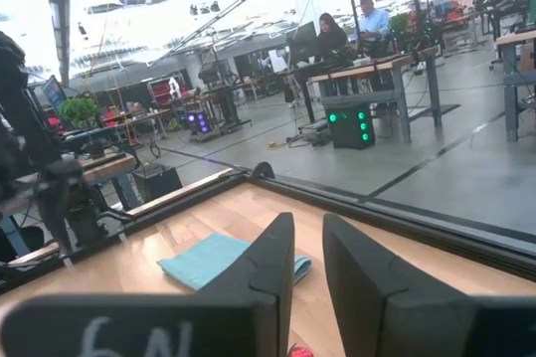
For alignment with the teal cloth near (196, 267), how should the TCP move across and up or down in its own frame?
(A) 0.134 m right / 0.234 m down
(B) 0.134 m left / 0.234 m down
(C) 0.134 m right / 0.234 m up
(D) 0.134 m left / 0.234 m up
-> (B)
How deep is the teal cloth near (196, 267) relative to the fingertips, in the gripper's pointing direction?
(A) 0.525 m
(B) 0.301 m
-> (B)
